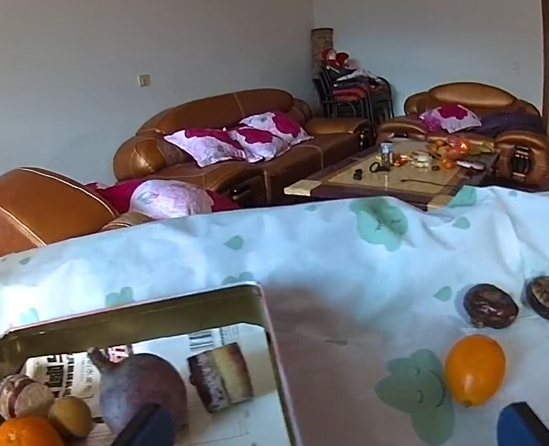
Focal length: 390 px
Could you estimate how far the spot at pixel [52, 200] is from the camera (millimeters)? around 1085mm
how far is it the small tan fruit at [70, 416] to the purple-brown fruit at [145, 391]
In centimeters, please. around 6.4cm
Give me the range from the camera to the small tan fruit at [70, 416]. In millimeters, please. around 182mm
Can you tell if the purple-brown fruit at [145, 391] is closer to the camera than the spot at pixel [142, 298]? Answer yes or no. yes
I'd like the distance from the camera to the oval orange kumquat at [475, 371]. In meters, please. around 0.169m
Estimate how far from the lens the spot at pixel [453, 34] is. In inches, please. around 141.5in
